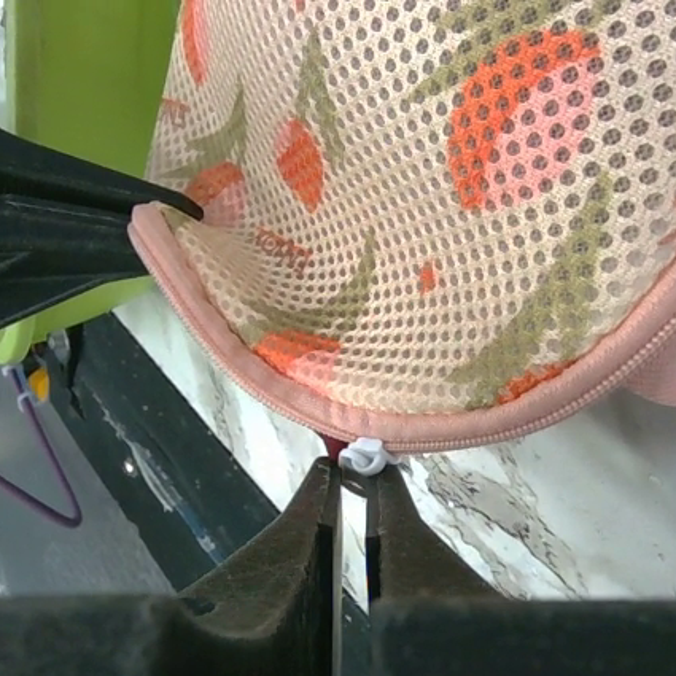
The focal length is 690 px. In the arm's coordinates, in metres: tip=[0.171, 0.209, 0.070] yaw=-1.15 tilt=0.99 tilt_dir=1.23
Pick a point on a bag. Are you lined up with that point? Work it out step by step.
Bag: at (495, 175)
Going straight down, the gripper lands at: (525, 414)
Offset right in the image ≈ 0.031 m (measured parallel to the ground, though from here the point appears left of the landing spot)
Offset up in the image ≈ 0.060 m
Image right, in the arm's axes = (cos(yaw), sin(yaw)) = (cos(-1.15), sin(-1.15)) = (0.408, -0.913)
Image up, in the arm's axes = (-sin(yaw), cos(yaw)) = (0.913, 0.408)
Move = offset right × image right + offset up × image up = 0.031 × (0.408, -0.913) + 0.060 × (0.913, 0.408) = (0.067, -0.004) m
Goal = tip + move = (0.171, 0.209) + (0.067, -0.004) = (0.238, 0.205) m
Distance to move = √(0.067² + (-0.004)²) = 0.067 m
Lined up (within 0.02 m)? 0.067 ≥ 0.02, so no
